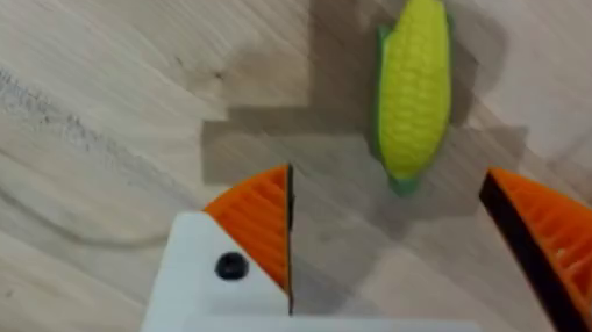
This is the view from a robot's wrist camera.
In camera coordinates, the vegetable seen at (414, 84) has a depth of 19.6 cm.
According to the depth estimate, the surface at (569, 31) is 21.9 cm from the camera.
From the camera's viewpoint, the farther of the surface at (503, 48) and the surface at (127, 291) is the surface at (127, 291).
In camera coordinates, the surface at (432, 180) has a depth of 25.0 cm.
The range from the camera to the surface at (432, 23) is 18.9 cm.
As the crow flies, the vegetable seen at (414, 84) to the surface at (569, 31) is 9.3 cm.
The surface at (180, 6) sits 20.1 cm from the camera.
